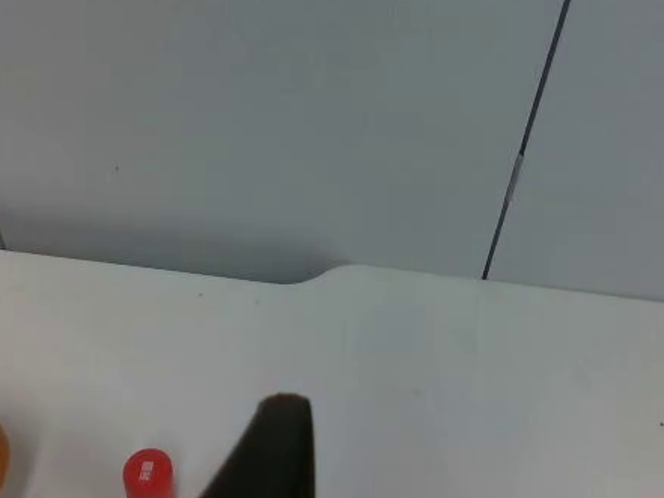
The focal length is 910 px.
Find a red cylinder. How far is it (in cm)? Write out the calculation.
Position in the image: (151, 489)
Endpoints: (126, 496), (175, 488)
Size in the image = √((175 − 126)² + (496 − 488)²) = 50 px
Real size ≈ 2.9 cm
Distance = focal length × real size ÷ size in the image = 910 × 2.9 ÷ 50 = 52.8 cm
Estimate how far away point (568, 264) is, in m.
0.723
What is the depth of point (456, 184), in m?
0.667
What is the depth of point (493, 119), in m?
0.615
